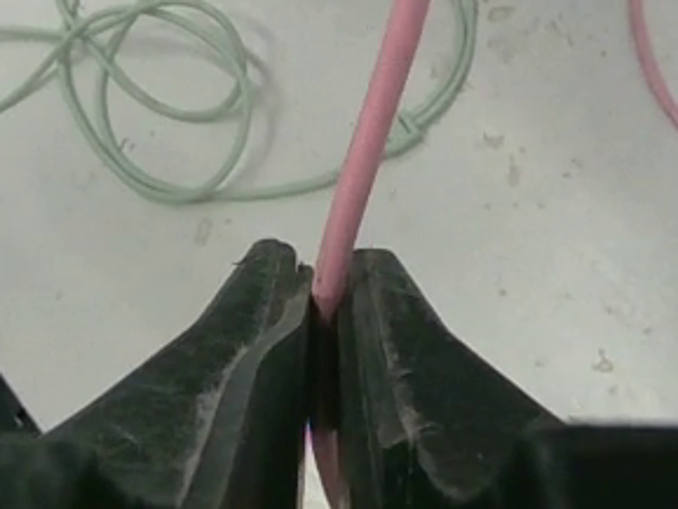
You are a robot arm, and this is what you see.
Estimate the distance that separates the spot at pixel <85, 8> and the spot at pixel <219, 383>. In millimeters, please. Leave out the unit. 437
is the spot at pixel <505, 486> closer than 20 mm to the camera No.
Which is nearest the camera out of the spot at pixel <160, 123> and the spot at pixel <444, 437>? spot at pixel <444, 437>
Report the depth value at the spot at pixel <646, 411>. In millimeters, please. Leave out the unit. 357
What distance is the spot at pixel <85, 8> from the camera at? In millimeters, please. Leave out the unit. 493
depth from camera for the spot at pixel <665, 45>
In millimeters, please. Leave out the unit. 385
